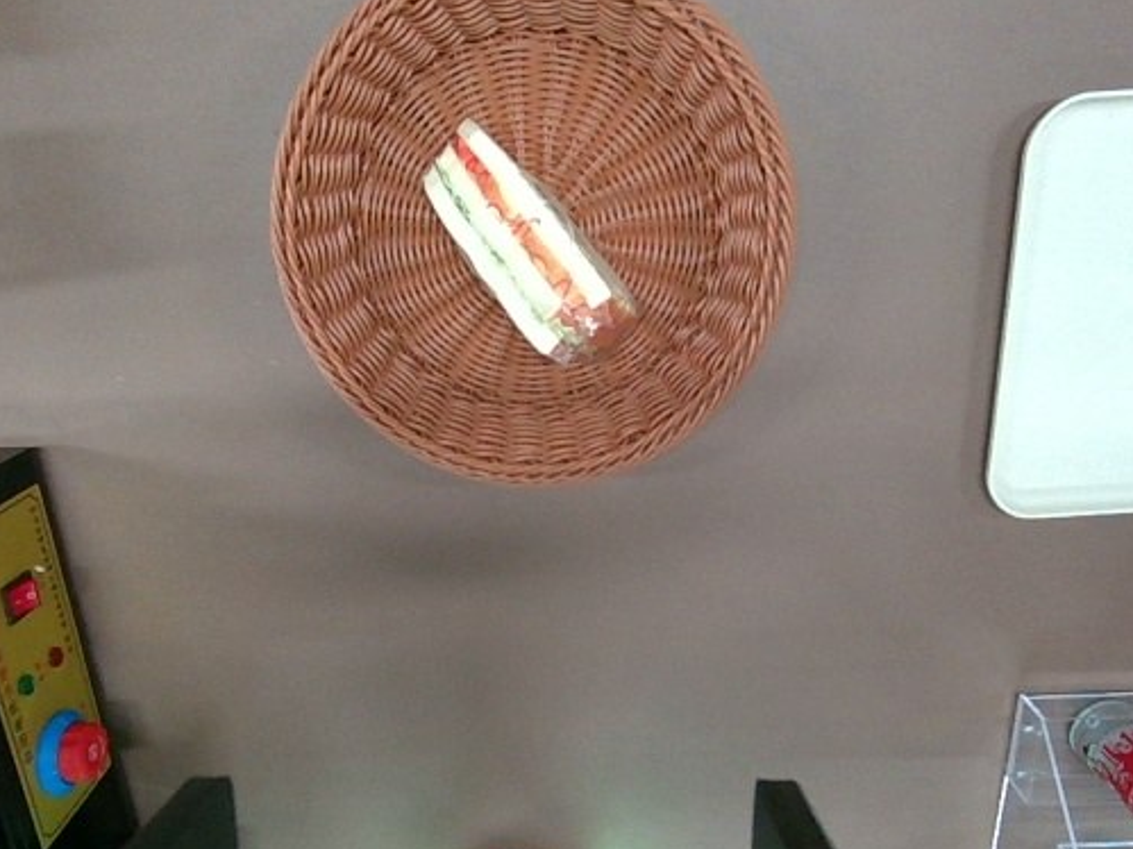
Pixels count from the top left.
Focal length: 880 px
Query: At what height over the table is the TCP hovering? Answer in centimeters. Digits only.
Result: 43.7
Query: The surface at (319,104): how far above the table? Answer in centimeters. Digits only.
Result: 5.6
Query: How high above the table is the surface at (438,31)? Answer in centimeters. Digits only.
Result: 3.0
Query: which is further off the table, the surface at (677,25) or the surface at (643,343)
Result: surface at (677,25)
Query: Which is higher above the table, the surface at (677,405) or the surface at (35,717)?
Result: surface at (35,717)
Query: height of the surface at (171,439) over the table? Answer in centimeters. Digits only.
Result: 0.0
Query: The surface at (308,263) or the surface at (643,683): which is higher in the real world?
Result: surface at (308,263)
